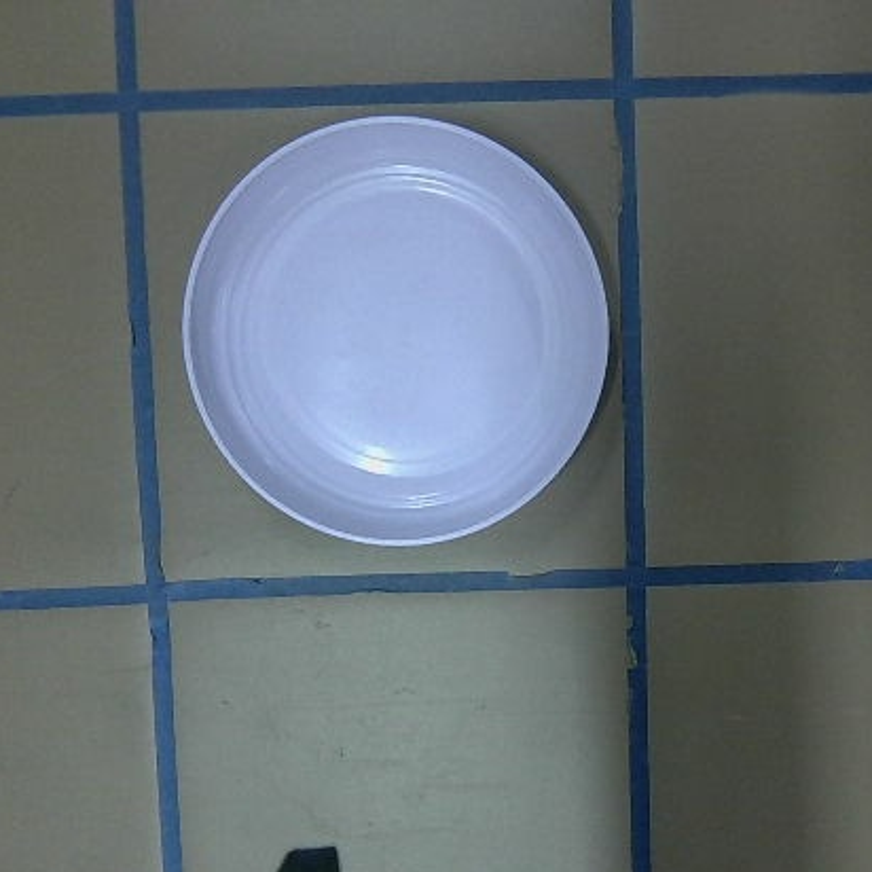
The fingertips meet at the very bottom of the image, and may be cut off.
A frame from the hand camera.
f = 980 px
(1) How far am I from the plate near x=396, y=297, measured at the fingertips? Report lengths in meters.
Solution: About 0.37 meters from the plate.
